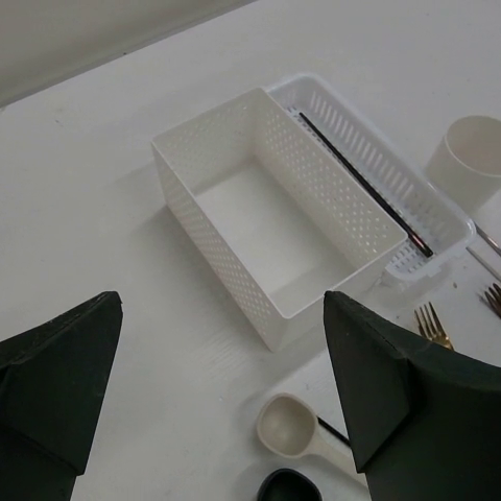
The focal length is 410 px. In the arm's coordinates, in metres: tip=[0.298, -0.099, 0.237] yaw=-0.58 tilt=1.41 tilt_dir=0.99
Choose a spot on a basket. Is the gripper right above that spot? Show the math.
Basket: at (284, 224)
Spot straight below the gripper: (231, 407)
Gap right in the picture ~ 0.055 m
Gap up in the picture ~ 0.178 m
Picture right, in the arm's axes = (cos(yaw), sin(yaw)) = (cos(-0.58), sin(-0.58)) = (0.836, -0.548)
Picture up, in the arm's axes = (-sin(yaw), cos(yaw)) = (0.548, 0.836)
Move = gap right * picture right + gap up * picture up = 0.055 * (0.836, -0.548) + 0.178 * (0.548, 0.836) = (0.144, 0.119) m
New position = tip + move = (0.298, -0.099) + (0.144, 0.119) = (0.442, 0.020) m
Distance to move = sqrt(0.144**2 + 0.119**2) = 0.187 m
Lined up (within 0.02 m)? 0.187 >= 0.02, so no
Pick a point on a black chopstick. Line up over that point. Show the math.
Black chopstick: at (421, 244)
Spot straight below the gripper: (231, 407)
Gap right in the picture ~ 0.191 m
Gap up in the picture ~ 0.153 m
Picture right, in the arm's axes = (cos(yaw), sin(yaw)) = (cos(-0.58), sin(-0.58)) = (0.836, -0.548)
Picture up, in the arm's axes = (-sin(yaw), cos(yaw)) = (0.548, 0.836)
Move = gap right * picture right + gap up * picture up = 0.191 * (0.836, -0.548) + 0.153 * (0.548, 0.836) = (0.244, 0.023) m
New position = tip + move = (0.298, -0.099) + (0.244, 0.023) = (0.542, -0.076) m
Distance to move = sqrt(0.244**2 + 0.023**2) = 0.245 m
Lined up before moving (within 0.02 m)? 0.245 >= 0.02, so no
